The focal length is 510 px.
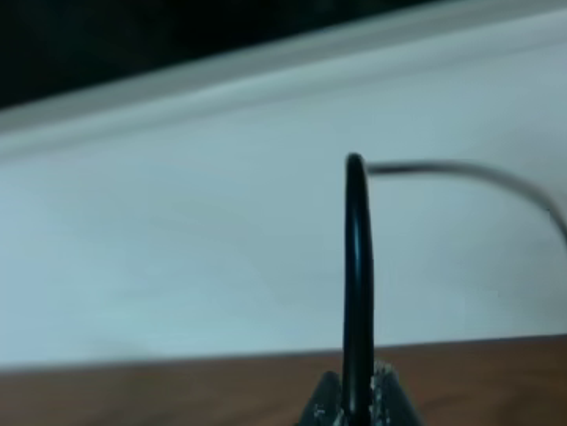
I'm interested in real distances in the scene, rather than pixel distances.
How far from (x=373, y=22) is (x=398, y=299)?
28.4 centimetres

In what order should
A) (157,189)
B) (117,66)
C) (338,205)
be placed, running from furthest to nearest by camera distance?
1. (117,66)
2. (157,189)
3. (338,205)

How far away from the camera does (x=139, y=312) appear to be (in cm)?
64.8

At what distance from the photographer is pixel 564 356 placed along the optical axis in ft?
1.713

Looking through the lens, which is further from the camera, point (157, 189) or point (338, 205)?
point (157, 189)

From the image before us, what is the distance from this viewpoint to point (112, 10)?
51.8 centimetres

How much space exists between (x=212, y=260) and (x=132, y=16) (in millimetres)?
249

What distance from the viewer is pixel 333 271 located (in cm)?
52.5

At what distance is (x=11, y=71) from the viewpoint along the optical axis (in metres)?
0.569

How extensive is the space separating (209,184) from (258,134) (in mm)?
76

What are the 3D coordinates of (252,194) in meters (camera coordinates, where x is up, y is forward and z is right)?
(0.017, 0.475, -0.027)

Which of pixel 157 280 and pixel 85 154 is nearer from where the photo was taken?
pixel 85 154

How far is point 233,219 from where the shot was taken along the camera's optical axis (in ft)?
1.646

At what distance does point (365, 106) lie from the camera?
39.3cm

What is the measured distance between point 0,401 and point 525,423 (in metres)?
0.739

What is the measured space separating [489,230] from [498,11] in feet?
0.633

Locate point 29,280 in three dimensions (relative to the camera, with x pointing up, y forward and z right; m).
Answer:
(-0.082, 0.643, -0.301)

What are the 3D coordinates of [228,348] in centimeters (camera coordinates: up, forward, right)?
(-17.7, 67.1, -7.0)

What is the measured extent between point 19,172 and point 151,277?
0.168 metres

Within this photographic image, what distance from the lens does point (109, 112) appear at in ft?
1.496

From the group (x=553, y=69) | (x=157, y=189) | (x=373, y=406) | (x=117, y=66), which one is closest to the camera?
(x=373, y=406)

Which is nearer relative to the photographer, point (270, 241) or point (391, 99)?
point (391, 99)

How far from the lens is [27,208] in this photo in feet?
1.801
